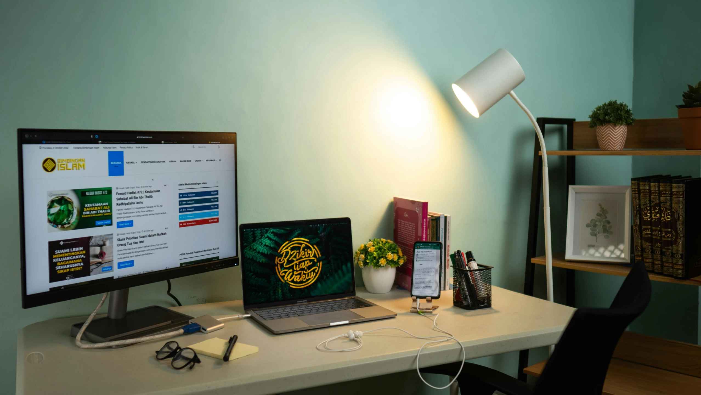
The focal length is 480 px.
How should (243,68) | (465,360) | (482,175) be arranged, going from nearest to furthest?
1. (465,360)
2. (243,68)
3. (482,175)

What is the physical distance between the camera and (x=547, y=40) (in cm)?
220

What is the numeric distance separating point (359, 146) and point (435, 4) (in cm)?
66

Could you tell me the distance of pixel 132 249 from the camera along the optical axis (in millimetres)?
1216

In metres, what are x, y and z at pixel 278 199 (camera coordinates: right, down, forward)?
(-0.24, 0.01, 1.63)

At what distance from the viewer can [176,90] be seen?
145cm

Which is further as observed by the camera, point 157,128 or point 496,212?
point 496,212

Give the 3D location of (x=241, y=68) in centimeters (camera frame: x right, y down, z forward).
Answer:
(-35, -41, 154)

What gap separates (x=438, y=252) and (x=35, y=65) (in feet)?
4.09

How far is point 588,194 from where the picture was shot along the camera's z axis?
2055 millimetres

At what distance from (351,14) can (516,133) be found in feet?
3.03

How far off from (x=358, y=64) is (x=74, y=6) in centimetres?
89

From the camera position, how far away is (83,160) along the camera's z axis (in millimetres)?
1115

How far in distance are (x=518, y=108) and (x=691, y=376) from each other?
4.02 ft

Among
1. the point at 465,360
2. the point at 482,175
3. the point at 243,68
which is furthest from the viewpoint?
the point at 482,175

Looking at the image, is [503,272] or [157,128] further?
[503,272]

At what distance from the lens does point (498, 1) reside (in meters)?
2.04

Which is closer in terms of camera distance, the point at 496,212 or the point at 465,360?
the point at 465,360

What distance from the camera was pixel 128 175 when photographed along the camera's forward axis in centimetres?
119

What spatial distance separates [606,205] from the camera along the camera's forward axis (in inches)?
79.6

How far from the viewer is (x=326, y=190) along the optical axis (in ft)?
5.63

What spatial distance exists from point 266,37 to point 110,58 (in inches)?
18.7

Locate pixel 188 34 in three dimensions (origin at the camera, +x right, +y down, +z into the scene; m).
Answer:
(-0.49, -0.49, 1.46)
